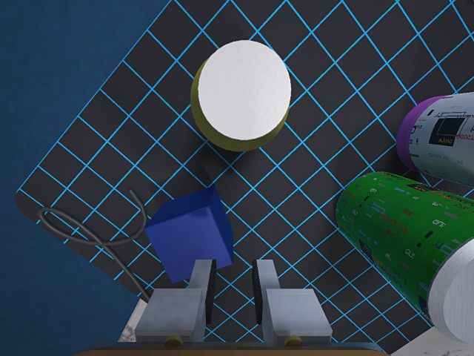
Prompt: How far to the left or right of where the gripper is pointing is the bottle at (241, 96)? Report lengths in inches. Tell me briefly.
Response: For the bottle at (241, 96): 0.1 inches right.

Prompt: What move in the plane normal to the approach direction makes the tool tip face the can at (416, 245) head-on? Report lengths in inches. Answer in a sentence.
Response: Adjust 4.0 inches right and 0.4 inches up.

Prompt: Where is pixel (336, 133) relative to my fingertips, in my own frame? Report lengths in inches. Tell me briefly.
Response: Looks like 3.6 inches right, 2.7 inches up and 3.7 inches forward.

